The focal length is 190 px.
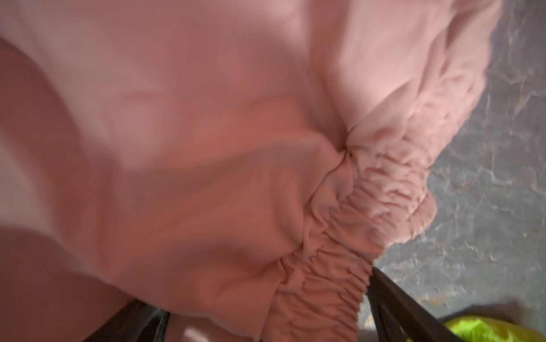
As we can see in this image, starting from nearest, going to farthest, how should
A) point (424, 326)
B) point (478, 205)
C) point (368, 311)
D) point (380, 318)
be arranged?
point (424, 326)
point (380, 318)
point (368, 311)
point (478, 205)

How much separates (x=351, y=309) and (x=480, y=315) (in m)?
0.201

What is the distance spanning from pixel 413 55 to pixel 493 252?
0.203m

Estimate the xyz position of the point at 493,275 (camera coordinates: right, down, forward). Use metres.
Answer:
(0.197, 0.087, 0.169)

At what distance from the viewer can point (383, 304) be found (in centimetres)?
8.1

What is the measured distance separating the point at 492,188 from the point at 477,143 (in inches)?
1.61

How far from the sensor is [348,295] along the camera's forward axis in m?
0.068

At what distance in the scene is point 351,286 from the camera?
69mm

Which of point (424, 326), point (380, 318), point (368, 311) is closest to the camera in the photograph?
point (424, 326)

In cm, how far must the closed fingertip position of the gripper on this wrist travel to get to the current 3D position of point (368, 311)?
9.3

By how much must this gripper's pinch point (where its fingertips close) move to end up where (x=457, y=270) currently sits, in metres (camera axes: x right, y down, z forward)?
(0.154, 0.026, 0.063)

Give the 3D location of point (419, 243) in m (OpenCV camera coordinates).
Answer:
(0.112, 0.051, 0.143)

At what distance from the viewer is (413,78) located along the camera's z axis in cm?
6.8

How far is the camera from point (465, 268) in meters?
0.159

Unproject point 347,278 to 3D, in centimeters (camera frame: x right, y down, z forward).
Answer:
(2.7, 3.6, 6.8)

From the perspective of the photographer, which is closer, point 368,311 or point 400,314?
point 400,314

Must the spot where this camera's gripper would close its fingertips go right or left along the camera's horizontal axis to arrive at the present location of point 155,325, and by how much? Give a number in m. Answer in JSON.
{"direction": "left", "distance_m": 0.048}

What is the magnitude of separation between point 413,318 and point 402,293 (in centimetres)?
1.2

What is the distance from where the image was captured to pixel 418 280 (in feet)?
0.480

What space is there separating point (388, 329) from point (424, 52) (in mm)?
103

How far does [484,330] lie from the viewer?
16.4cm

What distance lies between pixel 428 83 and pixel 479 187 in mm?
146

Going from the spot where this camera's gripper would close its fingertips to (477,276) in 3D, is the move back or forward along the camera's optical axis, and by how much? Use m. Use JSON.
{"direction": "forward", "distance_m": 0.070}

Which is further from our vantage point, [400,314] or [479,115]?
[479,115]

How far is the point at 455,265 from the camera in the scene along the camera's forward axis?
0.156 meters

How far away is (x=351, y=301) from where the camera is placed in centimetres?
6.9

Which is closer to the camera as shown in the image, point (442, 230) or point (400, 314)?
point (400, 314)
